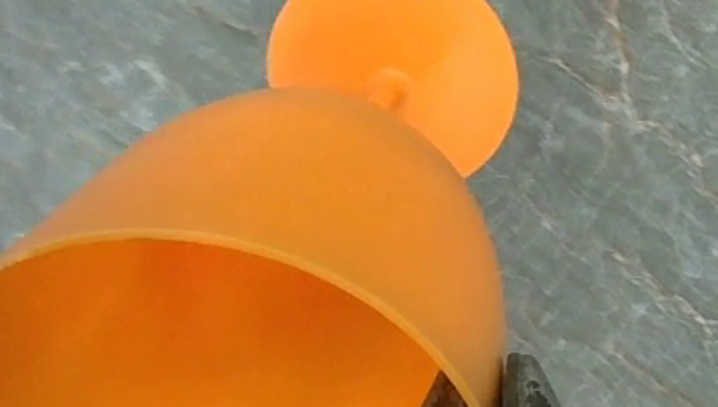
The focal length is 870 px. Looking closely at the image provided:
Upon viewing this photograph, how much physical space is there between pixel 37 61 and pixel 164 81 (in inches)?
3.61

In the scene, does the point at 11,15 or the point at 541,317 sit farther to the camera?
the point at 11,15

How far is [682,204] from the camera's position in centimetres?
33.5

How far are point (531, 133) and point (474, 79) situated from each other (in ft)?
0.397

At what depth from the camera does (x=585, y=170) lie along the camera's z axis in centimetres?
35.5

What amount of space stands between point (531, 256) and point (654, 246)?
57 millimetres

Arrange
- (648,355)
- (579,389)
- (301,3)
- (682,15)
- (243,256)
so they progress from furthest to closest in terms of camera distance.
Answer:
(579,389) > (648,355) > (682,15) > (301,3) > (243,256)

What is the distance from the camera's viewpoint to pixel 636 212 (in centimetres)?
34.8

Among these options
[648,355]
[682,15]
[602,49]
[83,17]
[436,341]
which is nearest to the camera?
[436,341]

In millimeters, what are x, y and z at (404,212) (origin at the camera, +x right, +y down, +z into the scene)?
(7, 1, 128)

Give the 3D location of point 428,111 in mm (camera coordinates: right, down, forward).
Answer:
(21, -26, 255)

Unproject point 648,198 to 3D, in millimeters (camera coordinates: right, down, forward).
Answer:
(118, -2, 343)

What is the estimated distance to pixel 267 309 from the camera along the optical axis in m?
0.181

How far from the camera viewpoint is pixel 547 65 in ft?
1.158

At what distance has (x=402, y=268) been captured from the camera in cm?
11.6

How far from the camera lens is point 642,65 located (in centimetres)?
33.1

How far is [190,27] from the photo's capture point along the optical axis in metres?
0.453

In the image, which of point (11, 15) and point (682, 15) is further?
point (11, 15)

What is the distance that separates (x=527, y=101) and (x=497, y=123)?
4.48 inches

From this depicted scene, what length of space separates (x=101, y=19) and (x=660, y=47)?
295 millimetres

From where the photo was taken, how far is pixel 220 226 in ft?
0.354

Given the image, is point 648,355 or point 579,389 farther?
point 579,389

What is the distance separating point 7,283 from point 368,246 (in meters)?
0.054
